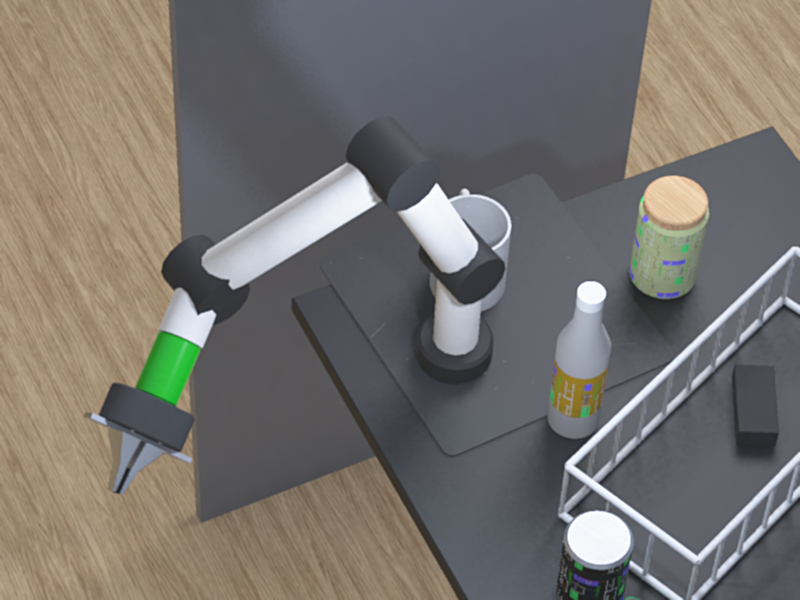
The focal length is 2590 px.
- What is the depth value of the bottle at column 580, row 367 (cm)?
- 285 centimeters
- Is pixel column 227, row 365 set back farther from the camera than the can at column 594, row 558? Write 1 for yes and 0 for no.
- 1
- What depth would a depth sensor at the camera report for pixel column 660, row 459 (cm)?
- 294 centimeters
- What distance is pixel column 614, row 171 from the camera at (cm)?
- 376 centimeters
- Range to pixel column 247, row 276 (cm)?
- 276 centimeters
